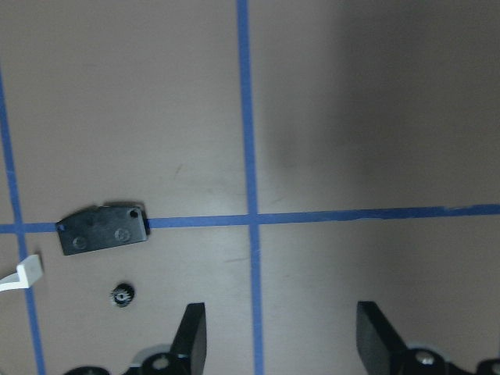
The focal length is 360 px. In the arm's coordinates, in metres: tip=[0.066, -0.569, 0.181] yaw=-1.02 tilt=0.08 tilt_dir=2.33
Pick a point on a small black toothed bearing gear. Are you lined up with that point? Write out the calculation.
Small black toothed bearing gear: at (122, 294)
Where the gripper would land: (281, 223)
Error right in the image ≈ -0.163 m
Error up in the image ≈ -0.074 m
Image right, in the arm's axes = (cos(yaw), sin(yaw)) = (cos(-1.02), sin(-1.02)) = (0.523, -0.852)
Image up, in the arm's axes = (-sin(yaw), cos(yaw)) = (0.852, 0.523)
Move = error right × image right + error up × image up = -0.163 × (0.523, -0.852) + (-0.074) × (0.852, 0.523) = (-0.148, 0.100) m
New position = tip + move = (0.066, -0.569) + (-0.148, 0.100) = (-0.082, -0.469) m
Distance to move = √((-0.148)² + 0.100²) = 0.179 m
Lined up (within 0.02 m)? 0.179 ≥ 0.02, so no
